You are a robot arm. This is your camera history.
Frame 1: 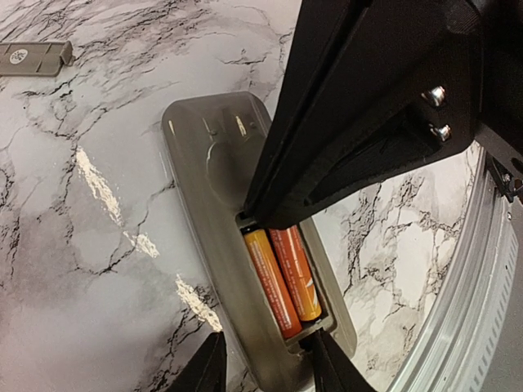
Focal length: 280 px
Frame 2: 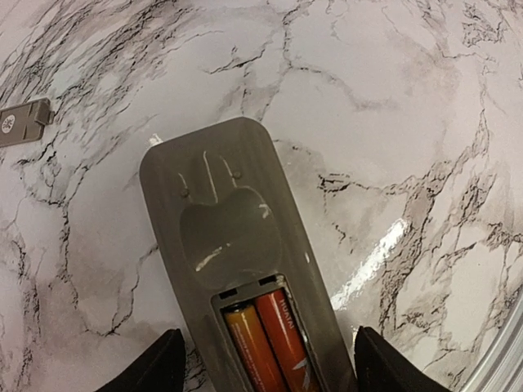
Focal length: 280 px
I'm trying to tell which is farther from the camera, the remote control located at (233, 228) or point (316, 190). point (316, 190)
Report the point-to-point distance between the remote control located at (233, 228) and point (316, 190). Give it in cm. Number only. 4.2
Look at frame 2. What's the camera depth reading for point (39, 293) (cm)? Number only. 9.4
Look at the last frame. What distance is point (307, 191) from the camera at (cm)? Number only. 10.9
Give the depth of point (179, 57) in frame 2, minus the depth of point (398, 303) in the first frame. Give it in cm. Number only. -2.7
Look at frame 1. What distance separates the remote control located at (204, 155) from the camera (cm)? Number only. 10.1
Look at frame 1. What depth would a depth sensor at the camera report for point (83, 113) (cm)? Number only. 10.4
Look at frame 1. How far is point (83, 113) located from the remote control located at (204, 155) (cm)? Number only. 6.6
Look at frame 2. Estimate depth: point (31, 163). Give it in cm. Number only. 10.3
